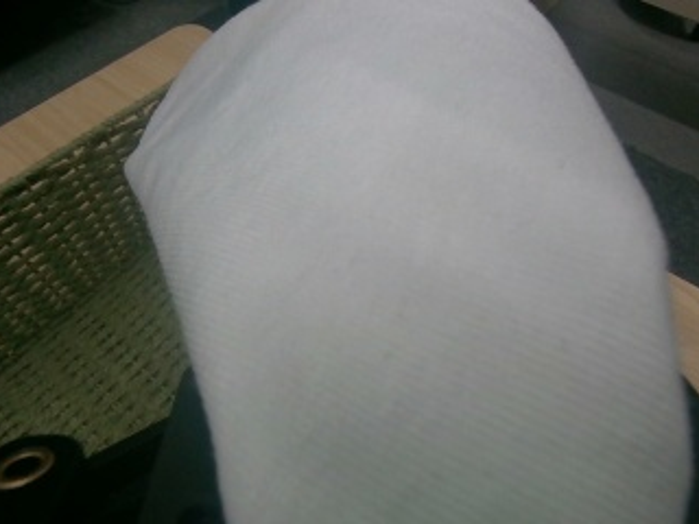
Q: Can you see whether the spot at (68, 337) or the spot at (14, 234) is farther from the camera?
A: the spot at (68, 337)
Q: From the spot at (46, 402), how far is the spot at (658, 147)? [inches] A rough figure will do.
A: ~61 inches
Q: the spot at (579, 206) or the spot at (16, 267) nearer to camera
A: the spot at (579, 206)
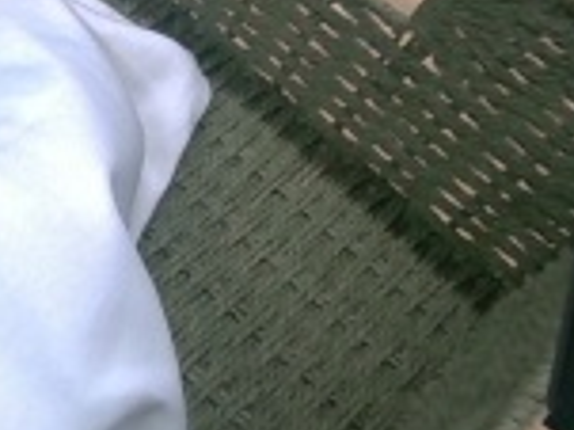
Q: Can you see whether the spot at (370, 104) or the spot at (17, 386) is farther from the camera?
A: the spot at (370, 104)
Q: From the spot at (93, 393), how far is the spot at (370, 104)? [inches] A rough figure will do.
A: ~7 inches
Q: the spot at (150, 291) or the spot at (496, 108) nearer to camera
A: the spot at (150, 291)
